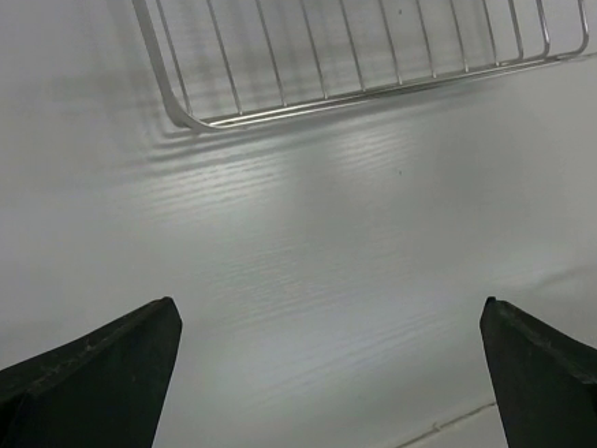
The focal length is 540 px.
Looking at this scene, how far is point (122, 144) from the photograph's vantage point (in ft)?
1.11

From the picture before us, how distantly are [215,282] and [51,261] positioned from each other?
96 mm

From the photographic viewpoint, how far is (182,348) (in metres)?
0.35

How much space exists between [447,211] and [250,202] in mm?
158

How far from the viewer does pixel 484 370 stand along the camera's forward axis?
42.5cm

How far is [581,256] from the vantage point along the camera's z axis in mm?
465

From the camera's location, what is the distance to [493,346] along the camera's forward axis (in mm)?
129

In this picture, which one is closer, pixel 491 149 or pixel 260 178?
pixel 260 178

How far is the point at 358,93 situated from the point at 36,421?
33.2cm

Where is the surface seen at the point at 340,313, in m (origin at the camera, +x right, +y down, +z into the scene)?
(0.031, 0.065, 0.384)

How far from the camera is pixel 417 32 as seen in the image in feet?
1.34

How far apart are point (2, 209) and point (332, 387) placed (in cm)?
23.7

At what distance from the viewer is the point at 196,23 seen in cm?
35.2

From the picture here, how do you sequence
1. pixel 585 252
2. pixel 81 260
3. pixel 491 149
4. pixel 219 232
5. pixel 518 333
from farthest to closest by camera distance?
pixel 585 252 > pixel 491 149 > pixel 219 232 > pixel 81 260 > pixel 518 333

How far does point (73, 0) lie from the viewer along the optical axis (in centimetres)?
32.9

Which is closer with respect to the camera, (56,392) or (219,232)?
(56,392)

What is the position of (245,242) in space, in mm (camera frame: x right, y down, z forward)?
(-35, 13, 362)

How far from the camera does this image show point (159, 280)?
0.34m

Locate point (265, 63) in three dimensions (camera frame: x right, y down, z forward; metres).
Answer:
(-0.021, -0.108, 0.367)

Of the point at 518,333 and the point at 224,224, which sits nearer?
the point at 518,333

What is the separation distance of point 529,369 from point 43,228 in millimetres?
293

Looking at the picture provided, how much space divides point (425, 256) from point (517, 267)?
0.306ft

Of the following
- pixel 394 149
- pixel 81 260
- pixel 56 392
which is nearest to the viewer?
pixel 56 392
